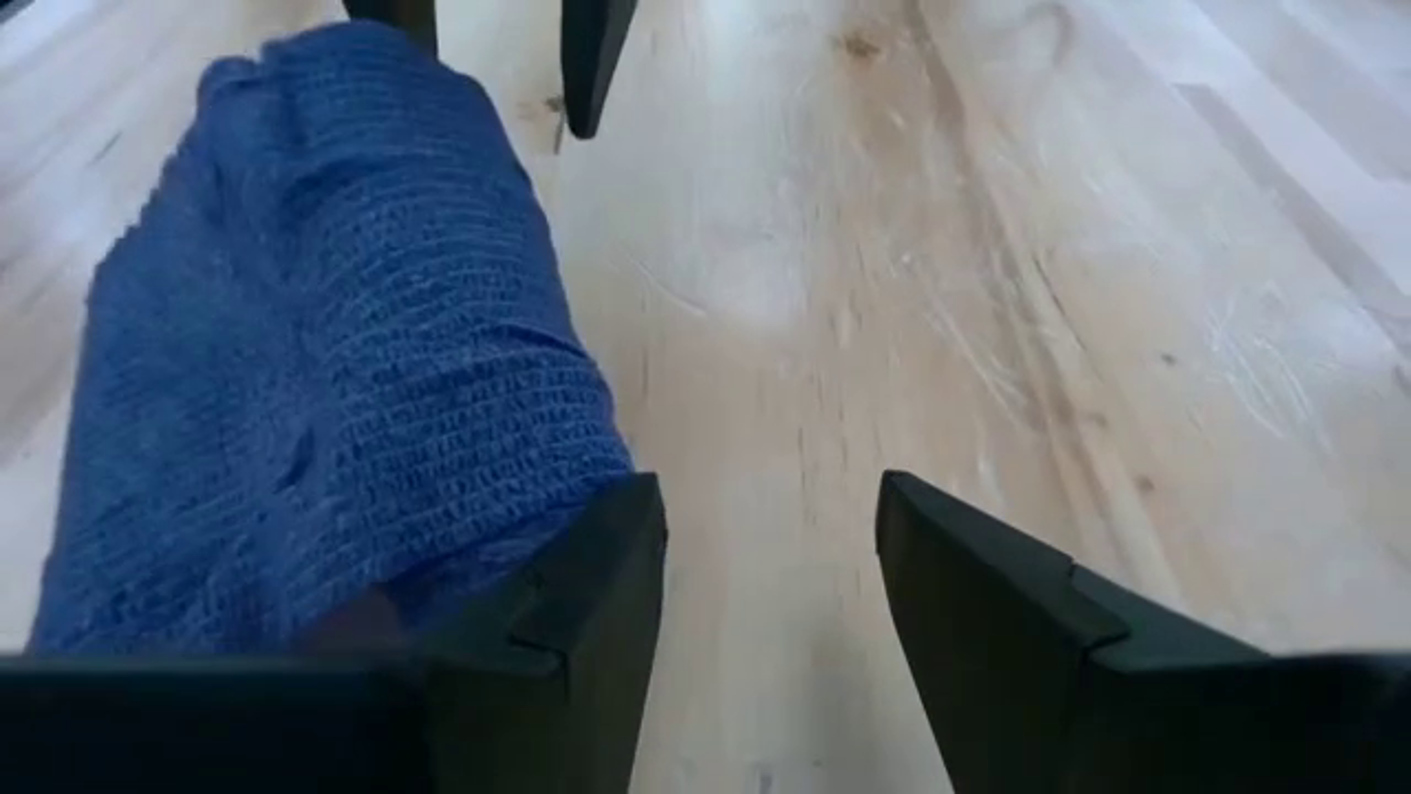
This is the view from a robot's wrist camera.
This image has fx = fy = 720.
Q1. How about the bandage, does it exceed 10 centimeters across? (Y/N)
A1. N.

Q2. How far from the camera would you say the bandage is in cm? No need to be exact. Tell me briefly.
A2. 10 centimeters, roughly.

